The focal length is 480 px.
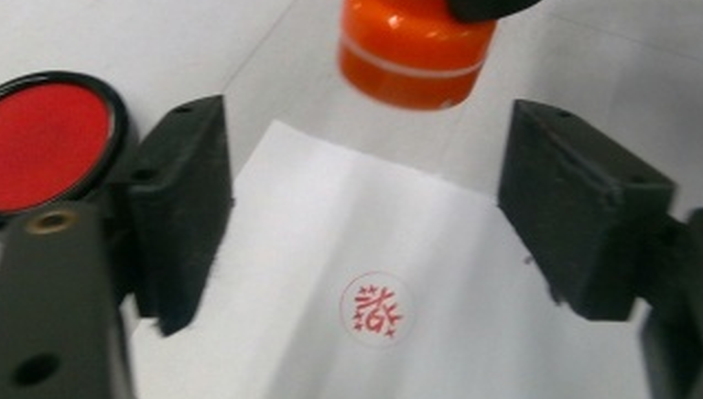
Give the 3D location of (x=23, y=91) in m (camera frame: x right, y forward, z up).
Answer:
(-0.128, 0.179, 0.042)

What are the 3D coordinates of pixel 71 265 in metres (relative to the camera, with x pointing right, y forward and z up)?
(-0.038, 0.064, -0.009)

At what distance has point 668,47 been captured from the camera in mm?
208

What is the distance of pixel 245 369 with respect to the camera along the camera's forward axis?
0.144 metres

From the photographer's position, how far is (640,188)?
7.5 cm

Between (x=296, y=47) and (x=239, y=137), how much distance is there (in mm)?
52

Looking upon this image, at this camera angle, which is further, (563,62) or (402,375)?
(563,62)

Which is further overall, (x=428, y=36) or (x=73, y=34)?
(x=73, y=34)

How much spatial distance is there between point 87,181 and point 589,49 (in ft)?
0.680

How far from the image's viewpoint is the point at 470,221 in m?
0.168

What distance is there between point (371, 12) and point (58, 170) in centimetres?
13.8

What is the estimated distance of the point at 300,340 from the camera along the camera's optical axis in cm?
14.8

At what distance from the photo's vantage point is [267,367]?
144 millimetres

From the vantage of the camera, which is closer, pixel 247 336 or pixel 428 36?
pixel 428 36

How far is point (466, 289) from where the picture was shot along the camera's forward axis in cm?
15.6

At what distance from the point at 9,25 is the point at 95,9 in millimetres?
40

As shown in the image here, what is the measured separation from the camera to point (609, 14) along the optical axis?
8.57 inches
